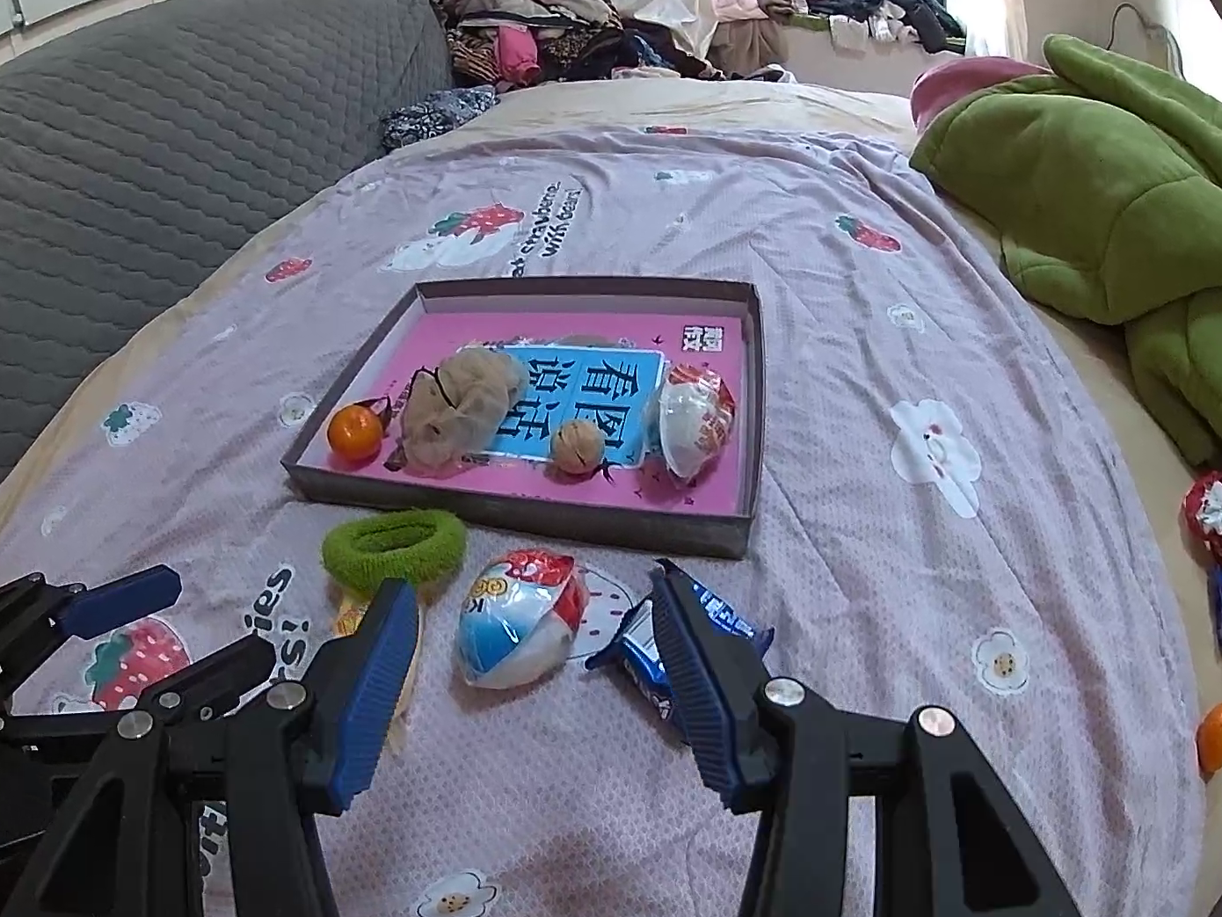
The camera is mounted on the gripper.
### Relative to the grey quilted headboard located at [238, 86], is the camera's pointing error a rightward one?
yes

### Suppose a robot drags the grey quilted headboard located at [238, 86] a little to the left. Relative to the image, is that toward the centre or away from the centre?
away from the centre

